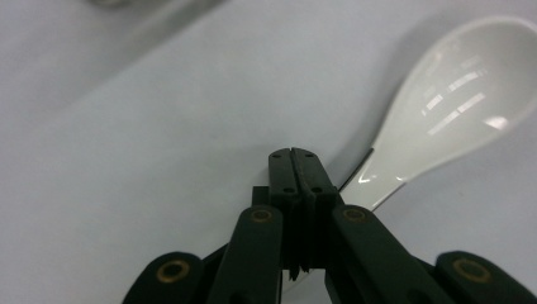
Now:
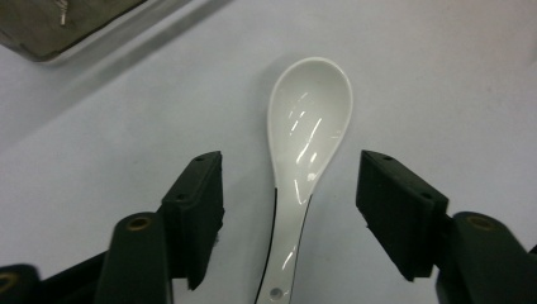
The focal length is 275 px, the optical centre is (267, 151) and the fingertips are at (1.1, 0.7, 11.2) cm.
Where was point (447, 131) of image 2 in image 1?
out of view
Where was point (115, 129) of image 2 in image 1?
[189, 93]
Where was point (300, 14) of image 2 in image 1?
out of view
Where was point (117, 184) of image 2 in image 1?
[190, 163]
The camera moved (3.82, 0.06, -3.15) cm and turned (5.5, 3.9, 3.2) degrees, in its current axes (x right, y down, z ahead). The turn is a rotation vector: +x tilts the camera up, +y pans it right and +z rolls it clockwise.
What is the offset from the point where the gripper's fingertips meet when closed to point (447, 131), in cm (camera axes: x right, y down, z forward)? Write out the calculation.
In image 1: out of view, so can't triangulate
Depth by eye ≈ 16.0 cm
Right of the camera = (x − centre x) × depth / focal length = (447 − 267) × 16.0 / 275 = 10.5 cm
Down from the camera = (y − centre y) × depth / focal length = (131 − 151) × 16.0 / 275 = -1.2 cm
Offset = (right, down, depth) − fingertips = (10.5, -1.2, 16.0) − (1.1, 0.7, 11.2) = (9.4, -1.9, 4.8) cm
Between the fingers? no
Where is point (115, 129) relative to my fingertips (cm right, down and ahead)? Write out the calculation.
In image 1: (189, 93)
Lens distortion: small
Corrected for the turn = (189, 93) rotated by (-5.5, -3.9, -3.2) degrees = (167, 124)
Disparity in x = 167 − 115 = 52 px
Pixels from centre = 167 − 267 = -100 px
Depth = (focal length × move right − pixels from centre × move ahead) / disparity = (275 × 3.82 − (-100) × (-3.15)) / 52 = (1050.5 − 315) / 52 = 735.5 / 52 = 14.1 cm
Right of the camera = (x − centre x) × depth / focal length = (115 − 267) × 14.1 / 275 = -7.8 cm
Down from the camera = (y − centre y) × depth / focal length = (129 − 151) × 14.1 / 275 = -1.1 cm
Offset = (right, down, depth) − fingertips = (-7.8, -1.1, 14.1) − (1.1, 0.7, 11.2) = (-8.9, -1.8, 2.9) cm
Between the fingers? no
